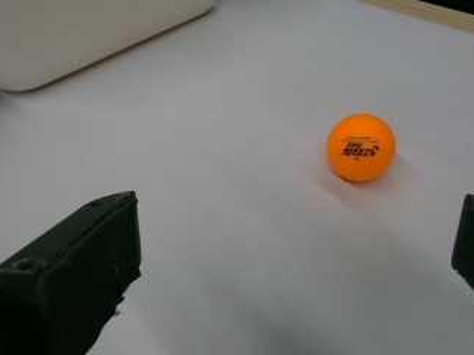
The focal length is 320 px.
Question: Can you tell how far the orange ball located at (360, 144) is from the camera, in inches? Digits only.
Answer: 7.0

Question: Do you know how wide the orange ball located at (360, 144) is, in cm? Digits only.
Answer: 3.7

